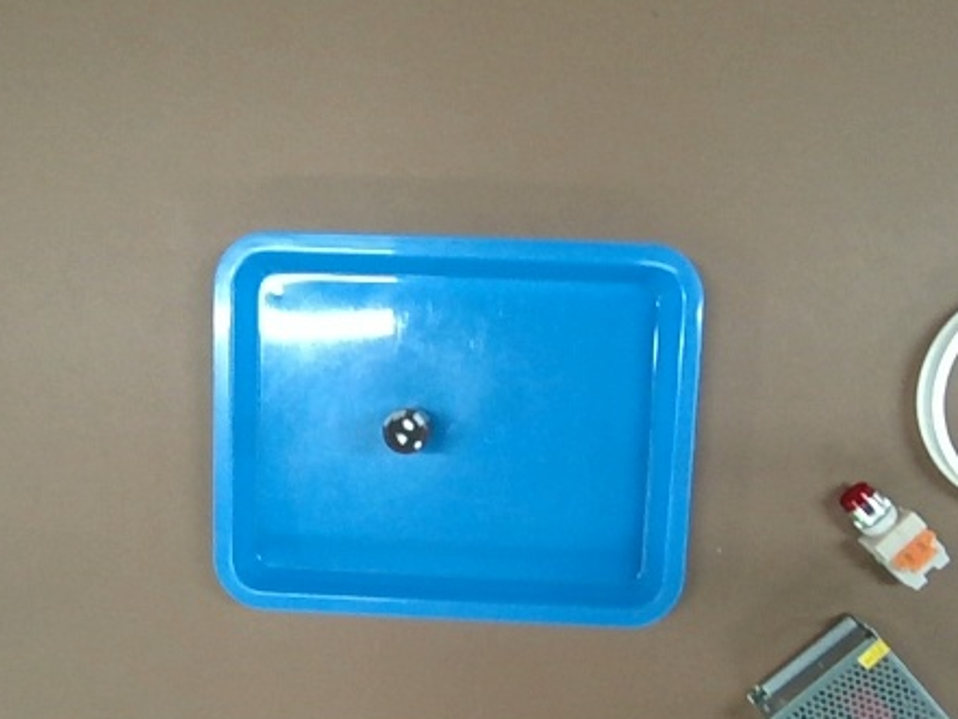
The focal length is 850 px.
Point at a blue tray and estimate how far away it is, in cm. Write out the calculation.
Position in the image: (266, 572)
Edge pixels: (213, 416), (695, 438)
Size in the image = √((695 - 213)² + (438 - 416)²) = 483 px
Real size ≈ 33.5 cm
Distance from the camera = focal length · real size / size in the image = 850 · 33.5 / 483 = 59.0 cm
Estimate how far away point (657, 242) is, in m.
0.591
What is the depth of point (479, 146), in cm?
58.6
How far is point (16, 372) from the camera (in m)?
0.615
